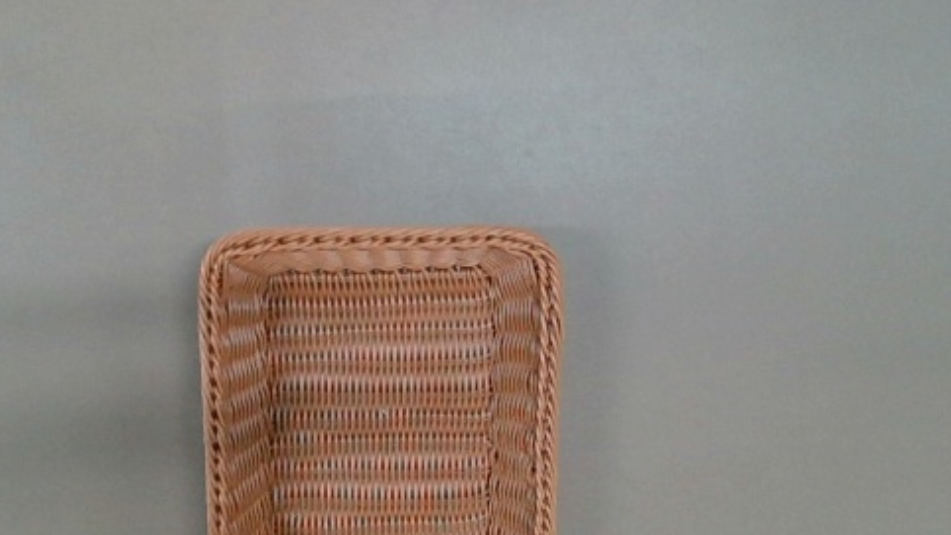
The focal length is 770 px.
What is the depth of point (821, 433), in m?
0.585
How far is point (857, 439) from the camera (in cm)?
58.6
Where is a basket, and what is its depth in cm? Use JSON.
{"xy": [379, 362], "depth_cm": 56.5}
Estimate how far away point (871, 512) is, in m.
0.593
